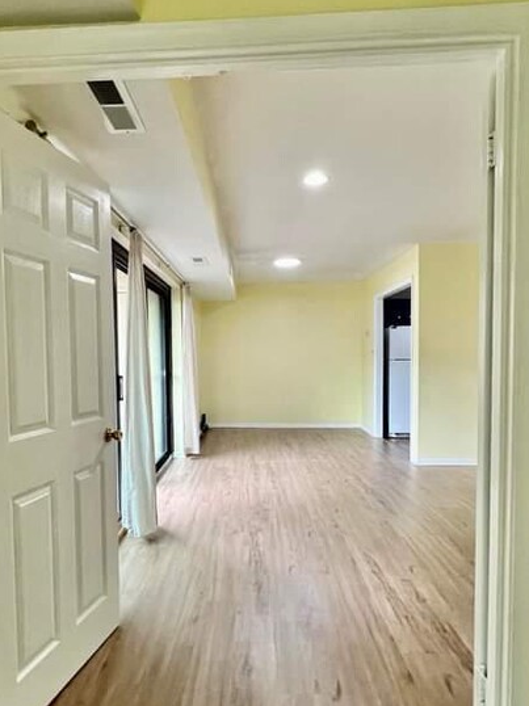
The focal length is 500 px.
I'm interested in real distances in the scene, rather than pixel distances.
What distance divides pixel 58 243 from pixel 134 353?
5.41 ft

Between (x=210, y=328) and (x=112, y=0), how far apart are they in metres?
7.37

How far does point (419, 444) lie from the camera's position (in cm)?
587

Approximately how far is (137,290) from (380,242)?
3.20 m

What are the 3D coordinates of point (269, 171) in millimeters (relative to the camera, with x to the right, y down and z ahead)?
(19, -1184, 3356)

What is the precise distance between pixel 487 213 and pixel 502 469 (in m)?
0.69

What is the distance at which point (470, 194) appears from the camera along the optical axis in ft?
13.2

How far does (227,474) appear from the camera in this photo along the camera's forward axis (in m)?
5.35

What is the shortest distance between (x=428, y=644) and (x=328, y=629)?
1.41ft

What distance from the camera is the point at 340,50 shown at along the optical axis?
1299 millimetres

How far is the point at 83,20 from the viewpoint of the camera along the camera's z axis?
1.30 metres

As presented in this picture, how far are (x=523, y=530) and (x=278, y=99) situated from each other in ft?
6.77

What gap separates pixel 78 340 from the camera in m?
1.92

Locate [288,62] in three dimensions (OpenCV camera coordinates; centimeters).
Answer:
(5, -74, 132)

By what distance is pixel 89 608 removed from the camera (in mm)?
1979

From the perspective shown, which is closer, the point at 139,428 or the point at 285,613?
the point at 285,613

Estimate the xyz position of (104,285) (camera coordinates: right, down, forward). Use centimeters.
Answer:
(-71, -29, 218)

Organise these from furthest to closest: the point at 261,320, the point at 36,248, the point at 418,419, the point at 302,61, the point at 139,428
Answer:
the point at 261,320
the point at 418,419
the point at 139,428
the point at 36,248
the point at 302,61

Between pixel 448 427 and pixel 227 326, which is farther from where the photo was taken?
pixel 227 326

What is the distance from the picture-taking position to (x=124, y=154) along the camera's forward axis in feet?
7.45

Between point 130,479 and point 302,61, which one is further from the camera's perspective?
point 130,479

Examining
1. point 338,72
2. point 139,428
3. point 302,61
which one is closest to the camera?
point 302,61

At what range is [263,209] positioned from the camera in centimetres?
424
